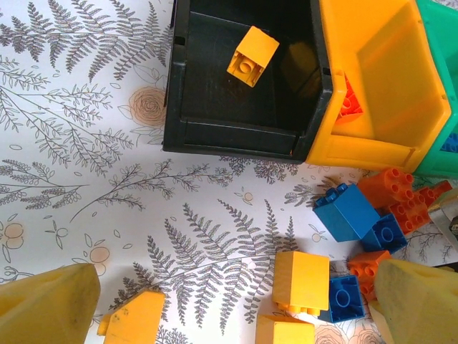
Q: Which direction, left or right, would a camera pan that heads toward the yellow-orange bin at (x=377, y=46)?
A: right
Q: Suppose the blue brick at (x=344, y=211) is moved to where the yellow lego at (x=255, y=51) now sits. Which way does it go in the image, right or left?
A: left
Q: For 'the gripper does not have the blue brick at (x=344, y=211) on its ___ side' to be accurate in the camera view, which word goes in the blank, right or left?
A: left
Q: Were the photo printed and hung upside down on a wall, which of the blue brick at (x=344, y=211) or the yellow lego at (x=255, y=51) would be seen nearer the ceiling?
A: the blue brick
